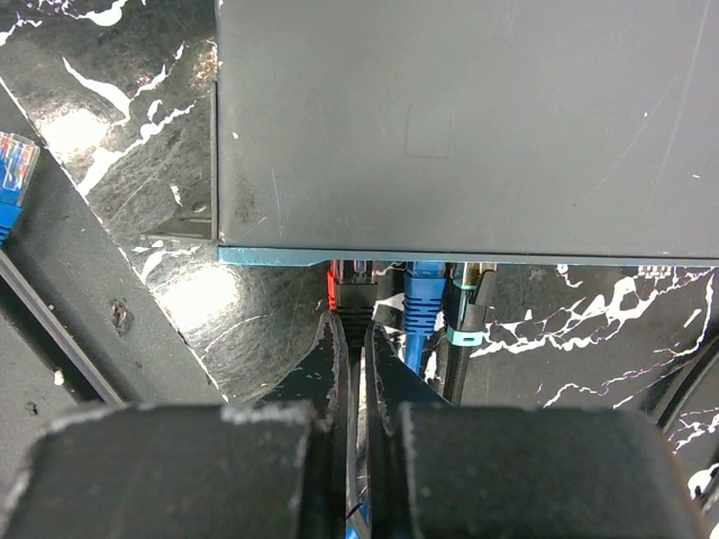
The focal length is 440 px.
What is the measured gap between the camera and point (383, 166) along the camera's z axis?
0.12 m

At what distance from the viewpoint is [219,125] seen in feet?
0.36

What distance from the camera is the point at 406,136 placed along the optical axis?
11.9cm

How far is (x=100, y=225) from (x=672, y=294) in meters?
0.25

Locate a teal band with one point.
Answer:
(465, 337)

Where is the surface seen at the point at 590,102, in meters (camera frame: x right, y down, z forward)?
(0.066, -0.050, 0.127)

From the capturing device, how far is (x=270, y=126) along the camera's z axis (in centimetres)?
11.2

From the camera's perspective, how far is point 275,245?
12.0 cm

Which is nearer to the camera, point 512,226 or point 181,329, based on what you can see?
point 512,226

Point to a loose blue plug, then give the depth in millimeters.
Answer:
(12, 168), 138 millimeters

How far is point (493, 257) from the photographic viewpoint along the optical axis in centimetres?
13.3

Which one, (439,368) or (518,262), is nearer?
(518,262)

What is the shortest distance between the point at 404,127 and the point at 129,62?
9.3 cm

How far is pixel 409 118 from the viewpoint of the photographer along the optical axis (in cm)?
11.8

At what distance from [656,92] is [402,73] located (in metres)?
0.08

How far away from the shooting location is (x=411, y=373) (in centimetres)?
9.6

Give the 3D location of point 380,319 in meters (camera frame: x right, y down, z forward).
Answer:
(0.007, 0.018, 0.177)

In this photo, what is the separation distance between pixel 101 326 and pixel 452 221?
5.60 inches

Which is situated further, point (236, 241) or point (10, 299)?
point (10, 299)
